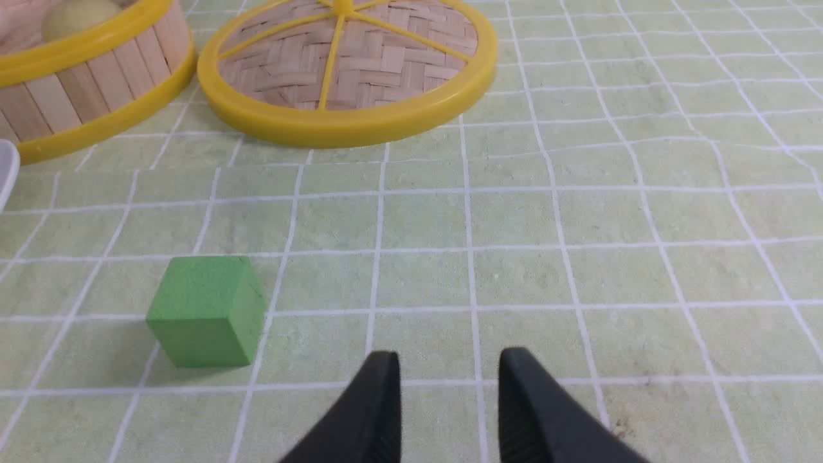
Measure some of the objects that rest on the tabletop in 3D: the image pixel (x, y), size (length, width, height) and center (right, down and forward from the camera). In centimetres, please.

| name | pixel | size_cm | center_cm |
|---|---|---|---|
| green cube | [204, 311] | [3.6, 3.3, 3.5] | [-8.6, 3.7, 25.7] |

